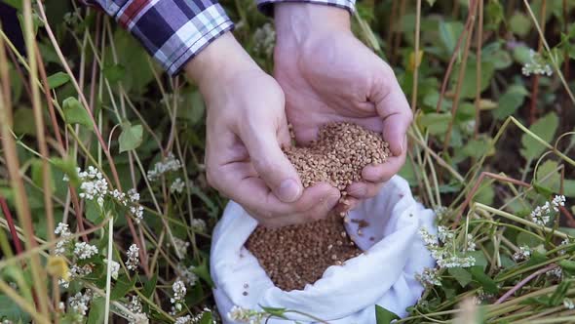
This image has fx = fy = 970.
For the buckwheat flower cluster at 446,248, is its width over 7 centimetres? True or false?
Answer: false
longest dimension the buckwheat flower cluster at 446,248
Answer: 5.3 centimetres
